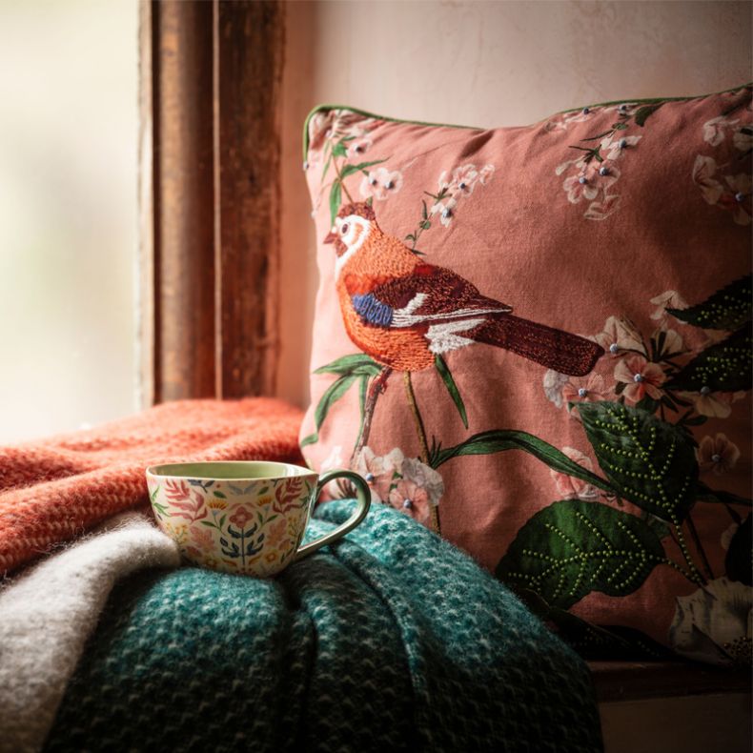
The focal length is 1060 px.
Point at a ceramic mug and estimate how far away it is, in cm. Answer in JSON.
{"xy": [244, 512], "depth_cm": 63.8}
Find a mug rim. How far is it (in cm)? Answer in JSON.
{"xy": [197, 464], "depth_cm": 71.5}
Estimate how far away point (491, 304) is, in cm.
71.3
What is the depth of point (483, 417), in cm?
71.3
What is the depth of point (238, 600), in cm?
60.1
